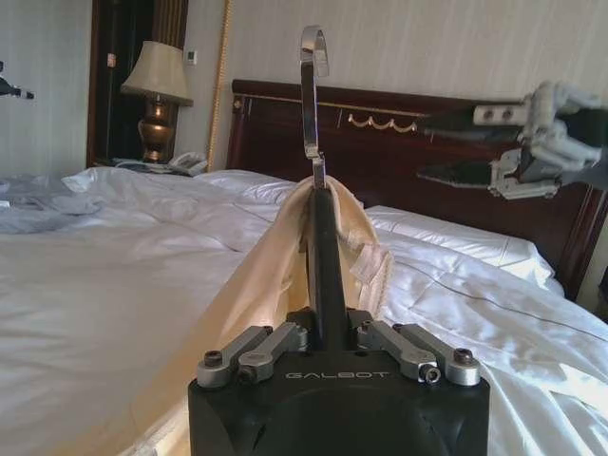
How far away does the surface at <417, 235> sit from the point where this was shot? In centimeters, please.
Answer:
I'd say 132.0 centimeters.
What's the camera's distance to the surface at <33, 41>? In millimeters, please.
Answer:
Its depth is about 2823 millimeters.
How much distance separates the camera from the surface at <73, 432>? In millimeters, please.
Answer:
About 356 millimeters from the camera.
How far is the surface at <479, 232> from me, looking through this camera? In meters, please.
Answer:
Roughly 1.472 meters from the viewpoint.
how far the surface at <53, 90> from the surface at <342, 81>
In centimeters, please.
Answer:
About 251.4 centimeters apart.
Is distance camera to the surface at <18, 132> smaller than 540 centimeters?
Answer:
Yes.
